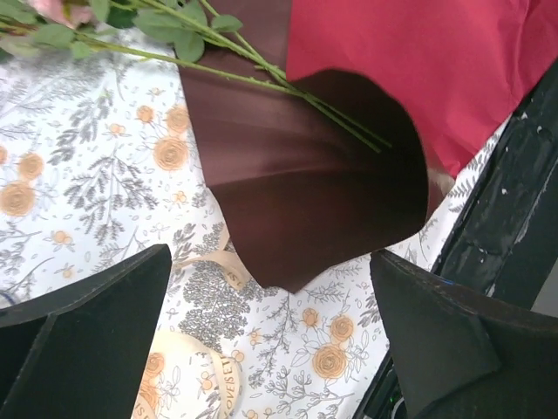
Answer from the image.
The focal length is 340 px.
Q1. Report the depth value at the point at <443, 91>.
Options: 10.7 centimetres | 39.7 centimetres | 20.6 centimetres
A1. 39.7 centimetres

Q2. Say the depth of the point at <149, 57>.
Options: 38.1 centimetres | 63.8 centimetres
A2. 38.1 centimetres

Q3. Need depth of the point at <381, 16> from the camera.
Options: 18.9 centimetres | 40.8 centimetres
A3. 40.8 centimetres

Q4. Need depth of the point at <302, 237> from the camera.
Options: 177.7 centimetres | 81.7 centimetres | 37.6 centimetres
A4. 37.6 centimetres

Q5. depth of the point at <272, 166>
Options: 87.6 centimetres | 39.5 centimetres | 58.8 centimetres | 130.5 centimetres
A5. 39.5 centimetres

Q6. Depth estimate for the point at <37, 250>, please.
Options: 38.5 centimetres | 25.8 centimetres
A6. 38.5 centimetres

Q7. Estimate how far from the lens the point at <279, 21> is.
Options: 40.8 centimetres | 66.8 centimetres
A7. 40.8 centimetres

